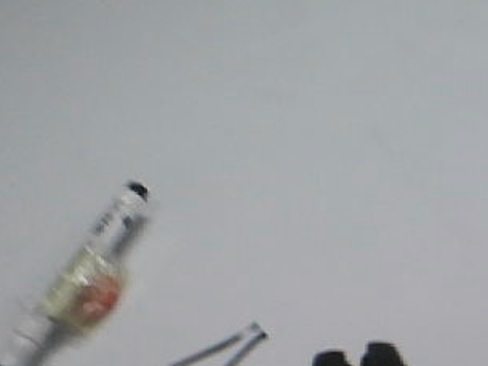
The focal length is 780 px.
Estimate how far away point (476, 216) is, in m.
0.403
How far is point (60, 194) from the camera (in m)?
0.506
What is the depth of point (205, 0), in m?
0.597
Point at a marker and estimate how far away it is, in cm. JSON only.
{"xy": [84, 294], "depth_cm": 42.4}
